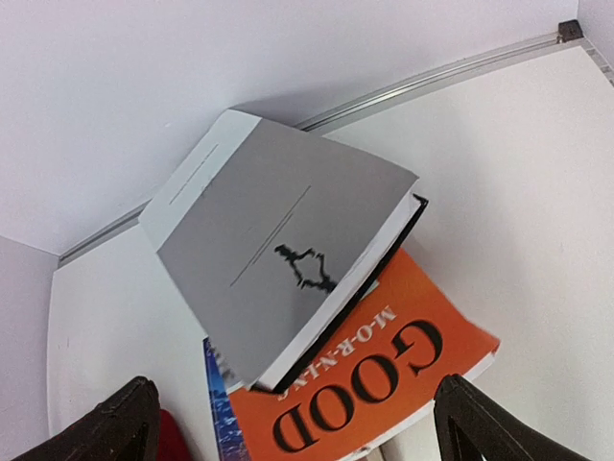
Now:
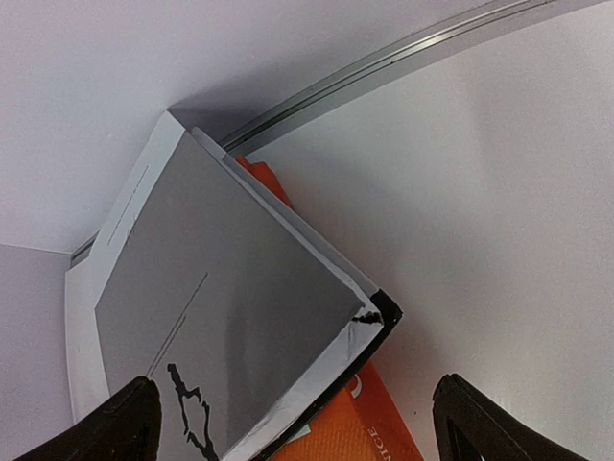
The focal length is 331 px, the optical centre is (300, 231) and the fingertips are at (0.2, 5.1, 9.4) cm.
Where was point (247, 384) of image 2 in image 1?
[355, 231]
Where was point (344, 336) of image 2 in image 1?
[408, 198]
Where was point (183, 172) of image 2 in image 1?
[272, 139]
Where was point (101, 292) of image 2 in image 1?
[166, 237]
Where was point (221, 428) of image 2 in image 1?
[336, 264]
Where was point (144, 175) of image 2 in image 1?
[214, 150]
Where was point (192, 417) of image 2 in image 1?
[306, 269]
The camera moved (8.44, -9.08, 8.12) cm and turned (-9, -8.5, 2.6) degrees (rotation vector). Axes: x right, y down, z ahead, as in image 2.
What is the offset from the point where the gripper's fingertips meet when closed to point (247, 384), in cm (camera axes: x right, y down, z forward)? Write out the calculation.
In image 1: (355, 231)
Lens distortion: large, but it mostly cancels out here
Corrected for the turn = (355, 231) rotated by (9, 8.5, -2.6) degrees = (407, 174)
Parallax in y = 174 - 384 = -210 px
Pixels from centre = 174 - 231 = -57 px
Depth = (focal length · move down - pixels from centre · move ahead) / parallax = (331 · (-9.08) - (-57) · 8.12) / (-210) = (-3005.48 - (-462.84)) / (-210) = -2542.64 / (-210) = 12.1 cm
Right of the camera ≈ -2.1 cm
Down from the camera ≈ 6.1 cm
Offset = (right, down, depth) - fingertips = (-2.1, 6.1, 12.1) - (0.2, 5.1, 9.4) = (-2.3, 1.0, 2.7) cm
Between the fingers? no
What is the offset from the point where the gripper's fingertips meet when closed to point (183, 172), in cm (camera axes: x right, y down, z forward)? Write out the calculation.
In image 1: (272, 139)
Lens distortion: small
Corrected for the turn = (272, 139) rotated by (9, 8.5, -2.6) degrees = (315, 81)
Parallax in x = 315 - 183 = 132 px
Pixels from centre = 315 - 300 = 15 px
Depth = (focal length · move right - pixels from centre · move ahead) / parallax = (331 · 8.44 - 15 · 8.12) / 132 = (2793.64 - 121.8) / 132 = 2671.84 / 132 = 20.2 cm
Right of the camera ≈ -7.5 cm
Down from the camera ≈ -3.8 cm
Offset = (right, down, depth) - fingertips = (-7.5, -3.8, 20.2) - (0.2, 5.1, 9.4) = (-7.7, -8.9, 10.8) cm
Between the fingers? no
